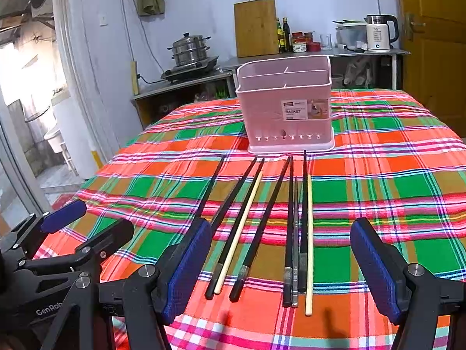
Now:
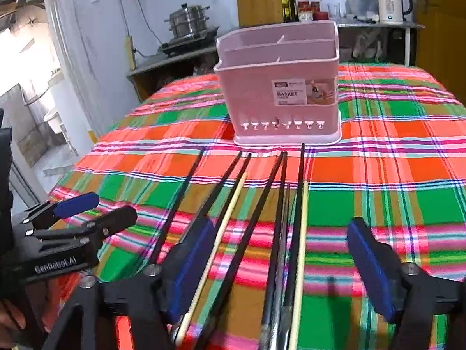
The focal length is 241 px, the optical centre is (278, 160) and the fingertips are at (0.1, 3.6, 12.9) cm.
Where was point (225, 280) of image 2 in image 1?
[252, 243]
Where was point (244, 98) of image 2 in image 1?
[259, 115]
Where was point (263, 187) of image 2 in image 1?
[276, 180]
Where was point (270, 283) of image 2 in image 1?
[289, 241]
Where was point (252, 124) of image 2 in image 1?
[264, 136]
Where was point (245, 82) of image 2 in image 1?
[260, 102]
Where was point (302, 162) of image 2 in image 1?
[305, 163]
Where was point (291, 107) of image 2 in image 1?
[296, 121]
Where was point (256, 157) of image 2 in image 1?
[269, 161]
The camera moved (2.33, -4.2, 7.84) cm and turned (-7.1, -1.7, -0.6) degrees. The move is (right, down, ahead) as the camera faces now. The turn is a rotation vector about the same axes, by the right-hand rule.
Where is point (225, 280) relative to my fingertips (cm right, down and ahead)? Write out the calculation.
Match in image 1: (252, 243)
Lens distortion: too large to triangulate
Depth by eye ≈ 17.5 cm
Right of the camera ≈ -4.4 cm
Down from the camera ≈ 9.8 cm
From the fingertips = (right, down, depth) - fingertips = (-4.4, 9.8, 17.5) - (0.1, 3.6, 12.9) = (-4.5, 6.2, 4.6) cm
Between the fingers? no
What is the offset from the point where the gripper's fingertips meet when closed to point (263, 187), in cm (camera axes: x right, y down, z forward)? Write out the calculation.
Match in image 1: (276, 180)
Lens distortion: small
Corrected for the turn = (276, 180) rotated by (7.1, 1.7, 0.6) degrees = (283, 150)
Disparity in y = 150 - 187 = -37 px
Pixels from centre = 150 - 160 = -10 px
Depth = (focal length * move down - pixels from centre * move ahead) / disparity = (241 * (-4.2) - (-10) * 7.84) / (-37) = (-1012.2 - (-78.4)) / (-37) = -933.8 / (-37) = 25.2 cm
Right of the camera = (x - centre x) * depth / focal length = (263 - 278) * 25.2 / 241 = -1.6 cm
Down from the camera = (y - centre y) * depth / focal length = (187 - 160) * 25.2 / 241 = 2.8 cm
From the fingertips = (right, down, depth) - fingertips = (-1.6, 2.8, 25.2) - (0.1, 3.6, 12.9) = (-1.7, -0.8, 12.3) cm
Between the fingers? no
